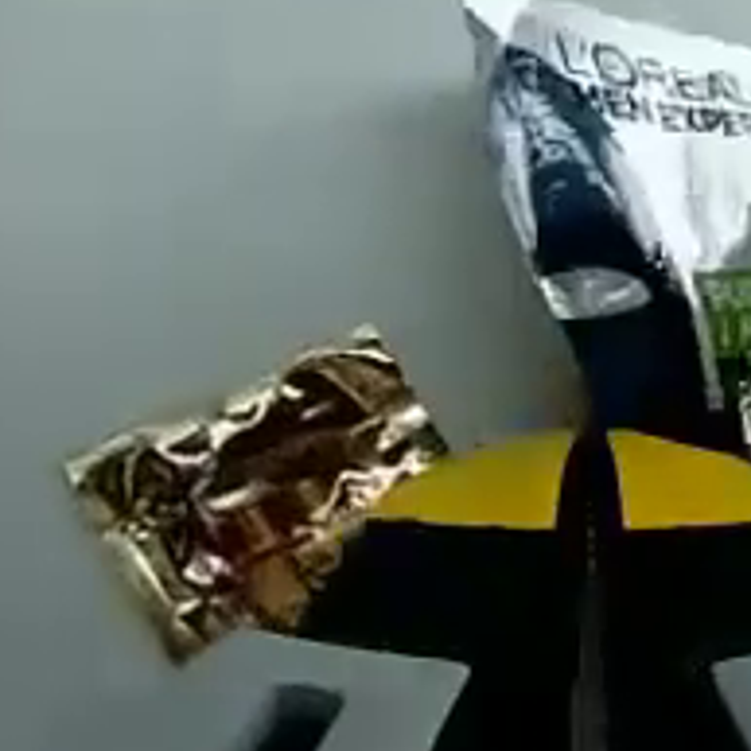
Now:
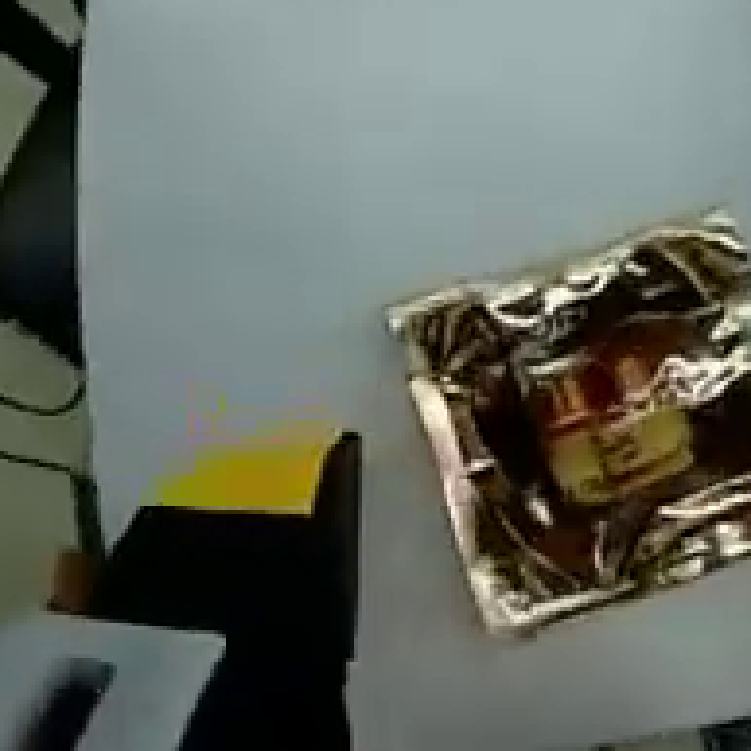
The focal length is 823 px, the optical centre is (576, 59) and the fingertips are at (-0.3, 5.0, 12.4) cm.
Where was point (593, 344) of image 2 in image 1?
[266, 472]
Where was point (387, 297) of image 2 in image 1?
[64, 452]
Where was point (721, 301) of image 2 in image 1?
[382, 412]
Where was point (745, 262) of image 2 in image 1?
[394, 372]
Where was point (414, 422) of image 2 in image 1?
[112, 573]
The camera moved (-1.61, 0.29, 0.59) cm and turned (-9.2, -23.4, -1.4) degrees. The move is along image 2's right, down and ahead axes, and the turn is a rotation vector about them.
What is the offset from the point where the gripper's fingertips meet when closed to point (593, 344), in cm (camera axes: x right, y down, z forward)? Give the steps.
In image 1: (266, 472)
Lens distortion: too large to triangulate
Depth ~ 13.6 cm
Right of the camera ~ 0.3 cm
Down from the camera ~ 4.9 cm
From the fingertips = (right, down, depth) - fingertips = (0.3, 4.9, 13.6) - (-0.3, 5.0, 12.4) = (0.6, -0.1, 1.2) cm
Would closing now pinch that exact spot? maybe
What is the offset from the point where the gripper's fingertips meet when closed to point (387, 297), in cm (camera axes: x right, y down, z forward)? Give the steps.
In image 1: (64, 452)
Lens distortion: too large to triangulate
Depth ~ 13.7 cm
Right of the camera ~ -3.3 cm
Down from the camera ~ 4.2 cm
From the fingertips = (right, down, depth) - fingertips = (-3.3, 4.2, 13.7) - (-0.3, 5.0, 12.4) = (-3.0, -0.8, 1.3) cm
Would closing now pinch that exact spot? maybe
